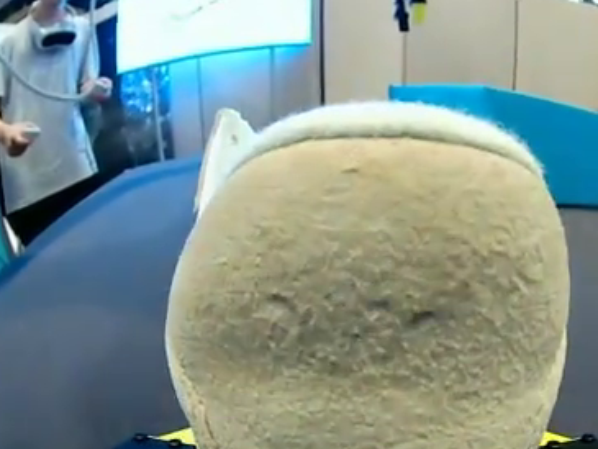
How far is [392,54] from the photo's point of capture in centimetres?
194.5

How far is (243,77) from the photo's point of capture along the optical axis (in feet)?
6.06

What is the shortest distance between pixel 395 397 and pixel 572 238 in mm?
351

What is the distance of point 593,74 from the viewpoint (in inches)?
64.48

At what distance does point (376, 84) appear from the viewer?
6.461 ft

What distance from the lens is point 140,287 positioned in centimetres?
25.8

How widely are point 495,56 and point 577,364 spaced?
2497 mm

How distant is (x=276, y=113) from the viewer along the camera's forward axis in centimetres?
190.3

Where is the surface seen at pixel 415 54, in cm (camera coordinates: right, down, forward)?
(68.7, -114.9, 198.9)

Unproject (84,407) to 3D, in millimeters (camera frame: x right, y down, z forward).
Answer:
(-124, 88, 143)

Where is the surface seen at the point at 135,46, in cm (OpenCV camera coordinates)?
(-90.1, -97.6, 152.1)

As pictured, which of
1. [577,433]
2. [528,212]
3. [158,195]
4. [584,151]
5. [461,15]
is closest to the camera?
[528,212]

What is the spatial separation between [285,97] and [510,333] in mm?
1970

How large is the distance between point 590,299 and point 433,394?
23.5cm

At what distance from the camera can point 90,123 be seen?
1.87 m

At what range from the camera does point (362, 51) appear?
1.86 meters

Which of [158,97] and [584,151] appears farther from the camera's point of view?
[158,97]

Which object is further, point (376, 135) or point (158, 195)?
point (158, 195)

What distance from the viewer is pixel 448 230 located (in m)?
0.04

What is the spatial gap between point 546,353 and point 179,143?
2.24 m

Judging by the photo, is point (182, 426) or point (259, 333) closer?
point (259, 333)

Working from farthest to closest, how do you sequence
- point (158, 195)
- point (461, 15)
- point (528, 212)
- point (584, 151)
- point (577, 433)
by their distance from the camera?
1. point (461, 15)
2. point (158, 195)
3. point (584, 151)
4. point (577, 433)
5. point (528, 212)

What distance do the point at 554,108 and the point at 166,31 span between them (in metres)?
1.81
